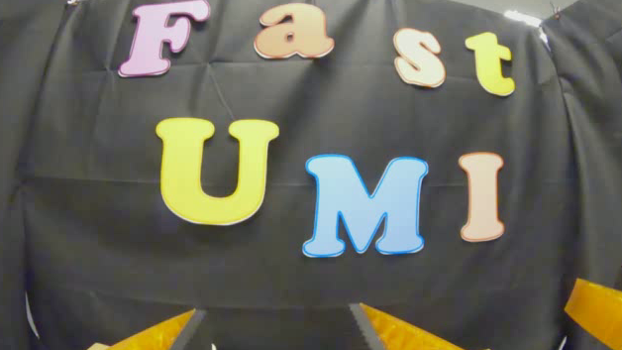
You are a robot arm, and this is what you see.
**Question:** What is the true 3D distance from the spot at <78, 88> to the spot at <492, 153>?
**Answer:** 128cm.

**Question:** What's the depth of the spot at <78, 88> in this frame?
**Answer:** 76cm.

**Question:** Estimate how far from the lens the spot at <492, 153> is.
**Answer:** 82cm.

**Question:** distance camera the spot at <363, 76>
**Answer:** 87cm.

